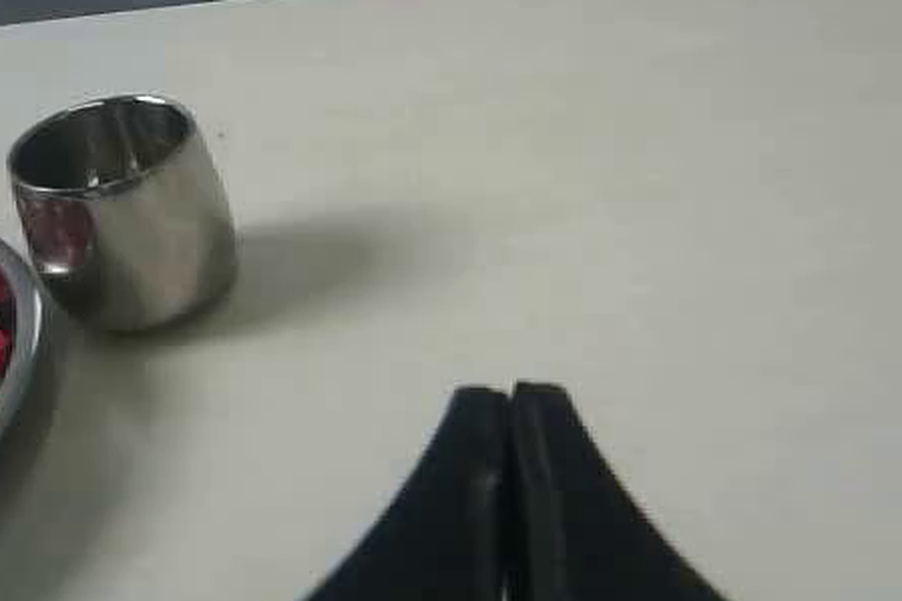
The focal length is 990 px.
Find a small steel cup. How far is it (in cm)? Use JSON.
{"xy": [121, 210], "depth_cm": 35.6}
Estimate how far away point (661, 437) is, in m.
0.34
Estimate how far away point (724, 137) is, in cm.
48.7
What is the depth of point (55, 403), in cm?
36.6
